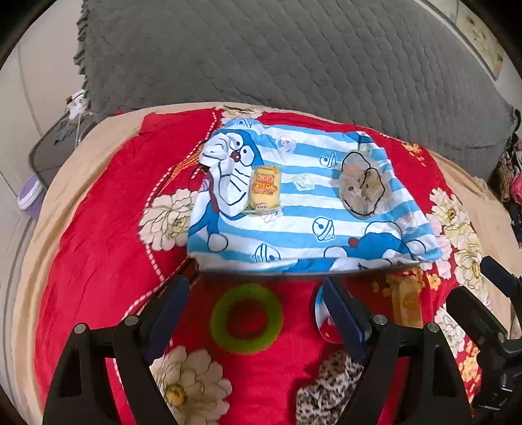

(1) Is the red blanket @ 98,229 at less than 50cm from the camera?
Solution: yep
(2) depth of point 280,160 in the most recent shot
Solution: Estimated at 33.5cm.
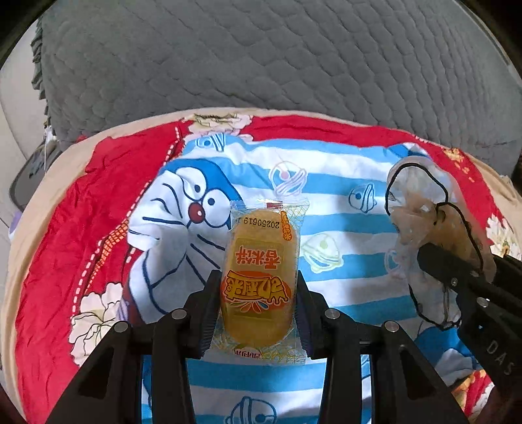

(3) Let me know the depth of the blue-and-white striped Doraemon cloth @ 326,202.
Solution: That's 19.0cm.
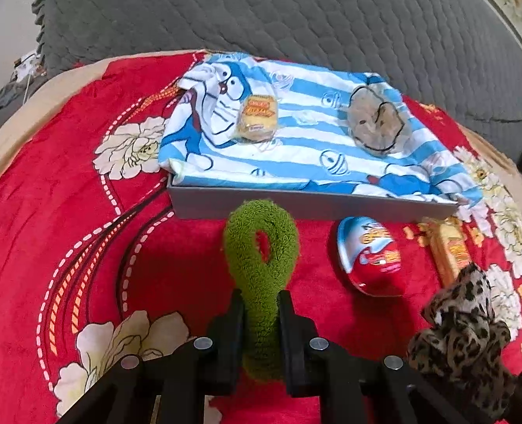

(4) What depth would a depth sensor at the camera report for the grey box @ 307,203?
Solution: Roughly 18.8cm from the viewpoint.
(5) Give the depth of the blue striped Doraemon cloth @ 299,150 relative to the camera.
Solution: The camera is 25.6cm from the blue striped Doraemon cloth @ 299,150.
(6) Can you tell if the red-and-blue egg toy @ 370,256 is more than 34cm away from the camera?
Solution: nope
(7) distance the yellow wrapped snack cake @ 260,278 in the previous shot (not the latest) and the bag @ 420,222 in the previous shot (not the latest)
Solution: About 10.7cm, straight-line.
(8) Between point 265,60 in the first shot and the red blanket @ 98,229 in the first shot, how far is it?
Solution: Looks like 52.5cm.
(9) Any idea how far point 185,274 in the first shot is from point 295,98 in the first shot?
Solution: I get 51.6cm.
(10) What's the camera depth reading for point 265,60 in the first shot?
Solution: Somewhere near 39.6cm.
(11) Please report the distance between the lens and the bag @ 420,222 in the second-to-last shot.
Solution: It's 9.7cm away.
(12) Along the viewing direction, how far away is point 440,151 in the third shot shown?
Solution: Depth: 24.1cm.
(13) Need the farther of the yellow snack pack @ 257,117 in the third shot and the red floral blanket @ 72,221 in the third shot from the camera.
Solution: That would be the yellow snack pack.
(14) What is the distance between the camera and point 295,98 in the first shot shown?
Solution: It's roughly 47.6cm from the lens.
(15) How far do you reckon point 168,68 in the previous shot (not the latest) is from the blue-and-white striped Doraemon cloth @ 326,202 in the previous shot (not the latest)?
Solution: The distance is about 37.7cm.
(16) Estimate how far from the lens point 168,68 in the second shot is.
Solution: Estimated at 27.5cm.
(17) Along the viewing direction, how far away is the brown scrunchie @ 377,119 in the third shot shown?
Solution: Maybe 27.2cm.
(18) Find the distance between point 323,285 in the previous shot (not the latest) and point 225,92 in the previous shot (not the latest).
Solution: The distance is about 36.9cm.
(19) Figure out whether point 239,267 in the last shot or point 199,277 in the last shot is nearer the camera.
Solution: Point 239,267 in the last shot sits closer.
